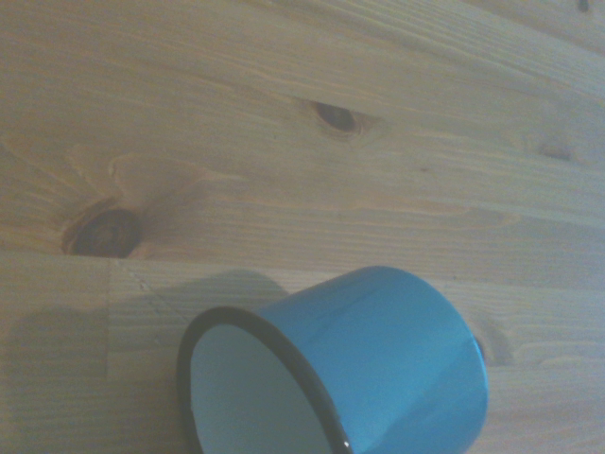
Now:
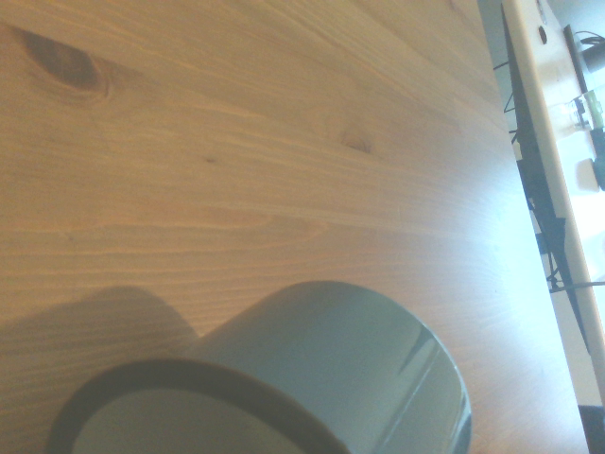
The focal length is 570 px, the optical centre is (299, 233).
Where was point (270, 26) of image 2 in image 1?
[476, 71]
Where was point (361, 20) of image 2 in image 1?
[567, 50]
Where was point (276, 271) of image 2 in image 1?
[472, 247]
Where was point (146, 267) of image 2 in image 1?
[380, 234]
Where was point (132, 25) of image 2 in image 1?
[376, 88]
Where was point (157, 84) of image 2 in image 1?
[390, 123]
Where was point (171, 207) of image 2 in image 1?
[396, 199]
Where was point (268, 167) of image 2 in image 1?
[469, 174]
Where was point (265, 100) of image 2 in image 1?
[468, 126]
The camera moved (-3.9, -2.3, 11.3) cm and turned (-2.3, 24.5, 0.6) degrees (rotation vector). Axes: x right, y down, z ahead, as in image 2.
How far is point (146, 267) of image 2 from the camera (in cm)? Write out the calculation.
Same point in image 1: (380, 234)
Lens distortion: small
Corrected for the turn = (380, 234) rotated by (2.3, -24.5, -0.6) degrees = (131, 211)
Shift in y = 211 - 267 = -56 px
Pixels from centre = 211 - 233 = -22 px
Depth = (focal length * move down - pixels from centre * move ahead) / shift = (570 * (-2.3) - (-22) * 11.3) / (-56) = (-1311 - (-248.6)) / (-56) = -1062.4 / (-56) = 19.0 cm
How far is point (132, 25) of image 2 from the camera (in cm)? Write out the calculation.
Same point in image 1: (376, 88)
Lens distortion: small
Corrected for the turn = (376, 88) rotated by (2.3, -24.5, -0.6) degrees = (124, 58)
Shift in y = 58 - 25 = 33 px
Pixels from centre = 58 - 233 = -175 px
Depth = (focal length * move down - pixels from centre * move ahead) / shift = (570 * (-2.3) - (-175) * 11.3) / 33 = (-1311 - (-1977.5)) / 33 = 666.5 / 33 = 20.2 cm
